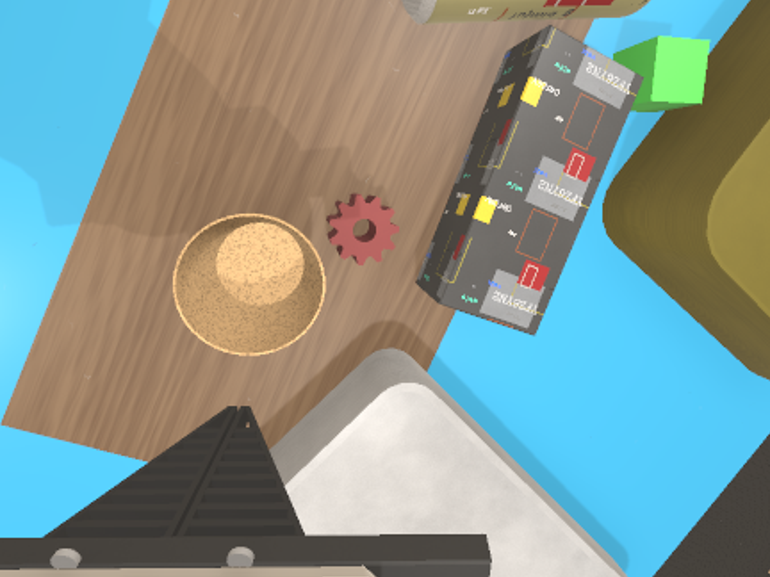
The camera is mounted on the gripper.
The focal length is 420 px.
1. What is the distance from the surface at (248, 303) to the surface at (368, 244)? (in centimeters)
7.4
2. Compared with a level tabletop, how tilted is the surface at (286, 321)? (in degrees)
81
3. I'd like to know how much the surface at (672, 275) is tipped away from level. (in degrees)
90
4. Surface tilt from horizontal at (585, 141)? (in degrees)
0
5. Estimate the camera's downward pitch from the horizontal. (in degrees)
71
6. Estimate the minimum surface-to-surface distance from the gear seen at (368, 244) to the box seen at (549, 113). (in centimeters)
2.6
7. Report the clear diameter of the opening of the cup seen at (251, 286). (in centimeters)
6.2
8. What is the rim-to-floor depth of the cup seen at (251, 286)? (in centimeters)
4.8
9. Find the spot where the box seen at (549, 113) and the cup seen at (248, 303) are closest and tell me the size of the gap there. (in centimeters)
5.9
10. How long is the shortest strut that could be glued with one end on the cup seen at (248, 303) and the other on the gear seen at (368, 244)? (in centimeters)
1.1
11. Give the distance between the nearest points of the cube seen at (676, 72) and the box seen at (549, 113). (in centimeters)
1.6
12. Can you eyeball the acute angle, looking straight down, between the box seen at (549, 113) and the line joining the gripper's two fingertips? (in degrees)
68
